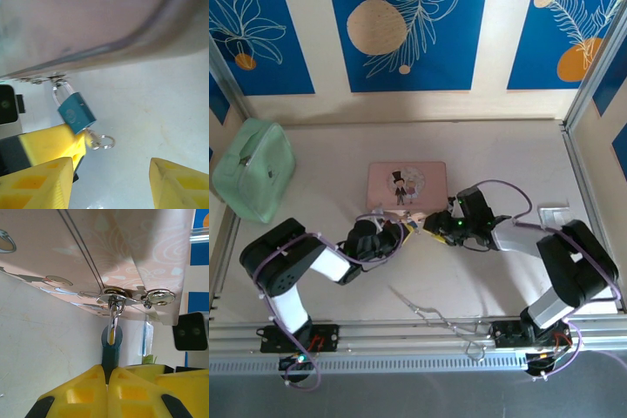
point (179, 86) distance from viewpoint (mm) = 109
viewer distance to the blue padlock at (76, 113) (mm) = 122
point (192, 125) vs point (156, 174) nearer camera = point (156, 174)
